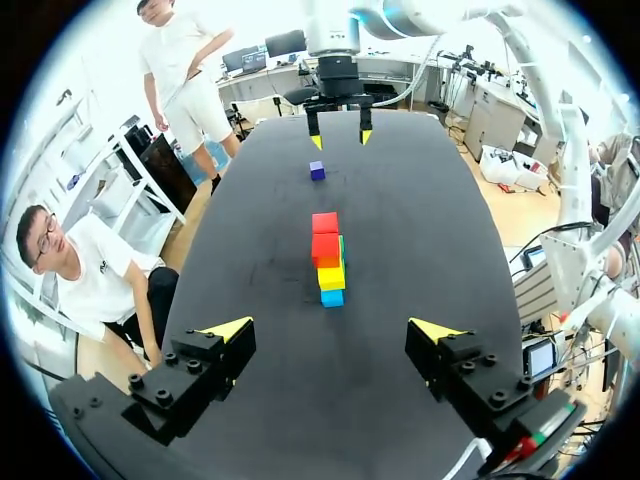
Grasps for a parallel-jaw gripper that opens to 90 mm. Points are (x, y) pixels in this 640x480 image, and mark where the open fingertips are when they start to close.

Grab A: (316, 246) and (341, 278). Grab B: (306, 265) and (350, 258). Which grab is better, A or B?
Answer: B

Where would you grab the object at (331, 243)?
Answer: [[307, 255], [348, 250]]

